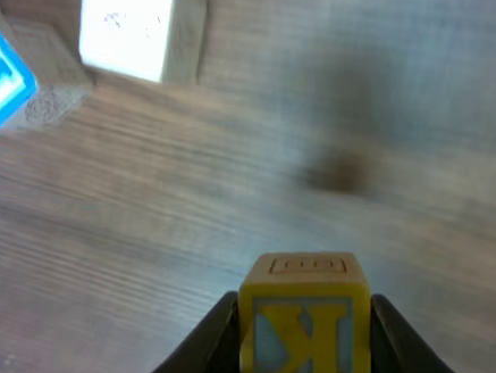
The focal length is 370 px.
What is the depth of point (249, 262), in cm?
16.3
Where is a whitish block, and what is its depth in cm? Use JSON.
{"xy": [142, 10], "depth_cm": 11.4}
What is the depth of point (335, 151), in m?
0.147
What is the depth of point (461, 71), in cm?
13.4
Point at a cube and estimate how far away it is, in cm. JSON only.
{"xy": [303, 290], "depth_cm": 8.5}
